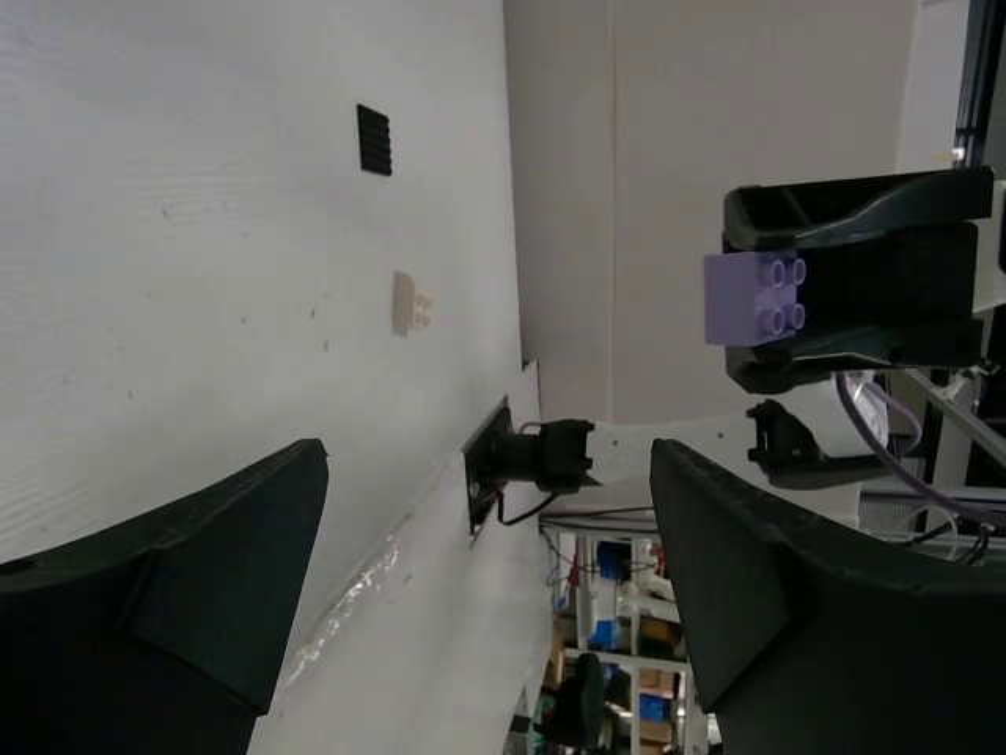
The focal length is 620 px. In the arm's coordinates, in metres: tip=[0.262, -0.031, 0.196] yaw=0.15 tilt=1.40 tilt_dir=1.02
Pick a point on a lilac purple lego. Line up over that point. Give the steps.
Lilac purple lego: pixel (752, 307)
Where the gripper would land: left of the image
Offset right in the image ≈ 0.076 m
Offset up in the image ≈ 0.040 m
Image right, in the arm's axes = (cos(yaw), sin(yaw)) = (cos(0.15), sin(0.15)) = (0.989, 0.149)
Image up, in the arm's axes = (-sin(yaw), cos(yaw)) = (-0.149, 0.989)
Move = offset right × image right + offset up × image up = 0.076 × (0.989, 0.149) + 0.040 × (-0.149, 0.989) = (0.069, 0.051) m
New position = tip + move = (0.262, -0.031) + (0.069, 0.051) = (0.331, 0.020) m
Length of the move = √(0.069² + 0.051²) = 0.086 m
Lined up to begin with (within 0.02 m)? 0.086 ≥ 0.02, so no
